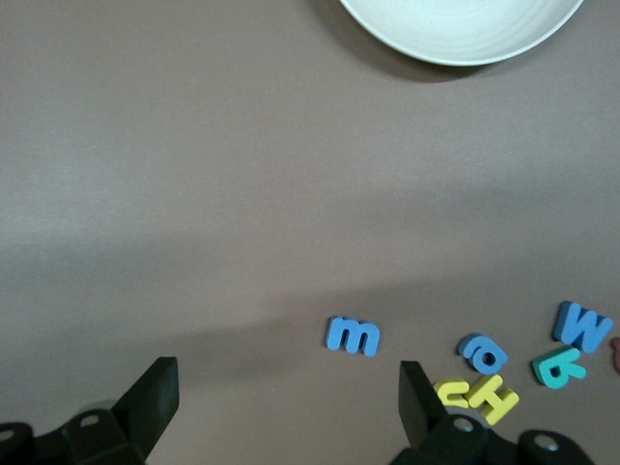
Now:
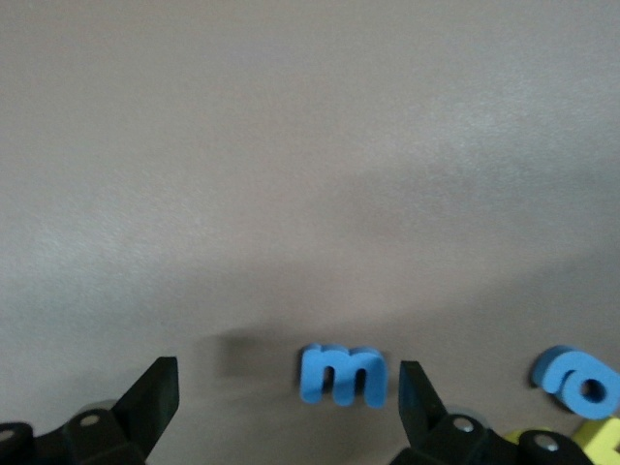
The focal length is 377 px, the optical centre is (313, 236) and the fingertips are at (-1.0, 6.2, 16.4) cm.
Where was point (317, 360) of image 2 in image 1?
[339, 325]
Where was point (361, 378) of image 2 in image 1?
[364, 338]
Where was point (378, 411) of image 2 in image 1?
[370, 358]
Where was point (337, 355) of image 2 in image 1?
[352, 323]
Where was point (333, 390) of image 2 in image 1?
[347, 343]
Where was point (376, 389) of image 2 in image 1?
[371, 345]
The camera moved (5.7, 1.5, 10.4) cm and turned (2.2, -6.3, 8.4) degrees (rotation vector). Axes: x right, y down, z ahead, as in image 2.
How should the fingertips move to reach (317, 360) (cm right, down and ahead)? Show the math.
Match in image 1: (339, 325)
Lens distortion: small
Corrected for the turn = (339, 325) rotated by (-2.2, 6.3, -8.4) degrees = (396, 334)
Shift in x = 396 - 317 = 79 px
Pixels from centre = 396 - 313 = 83 px
Depth = (focal length * move right - pixels from centre * move ahead) / shift = (377 * 5.7 - 83 * 10.4) / 79 = (2148.9 - 863.2) / 79 = 1285.7 / 79 = 16.3 cm
Right of the camera = (x - centre x) * depth / focal length = (317 - 313) * 16.3 / 377 = 0.2 cm
Down from the camera = (y - centre y) * depth / focal length = (360 - 236) * 16.3 / 377 = 5.4 cm
From the fingertips = (right, down, depth) - fingertips = (0.2, 5.4, 16.3) - (-1.0, 6.2, 16.4) = (1.2, -0.8, -0.1) cm
Between the fingers? yes
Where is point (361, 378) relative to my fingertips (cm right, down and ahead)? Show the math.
Match in image 1: (364, 338)
Lens distortion: small
Corrected for the turn = (364, 338) rotated by (-2.2, 6.3, -8.4) degrees = (424, 344)
Shift in x = 424 - 361 = 63 px
Pixels from centre = 424 - 313 = 111 px
Depth = (focal length * move right - pixels from centre * move ahead) / shift = (377 * 5.7 - 111 * 10.4) / 63 = (2148.9 - 1154.4) / 63 = 994.5 / 63 = 15.8 cm
Right of the camera = (x - centre x) * depth / focal length = (361 - 313) * 15.8 / 377 = 2.0 cm
Down from the camera = (y - centre y) * depth / focal length = (378 - 236) * 15.8 / 377 = 6.0 cm
From the fingertips = (right, down, depth) - fingertips = (2.0, 6.0, 15.8) - (-1.0, 6.2, 16.4) = (3.0, -0.2, -0.6) cm
Between the fingers? maybe
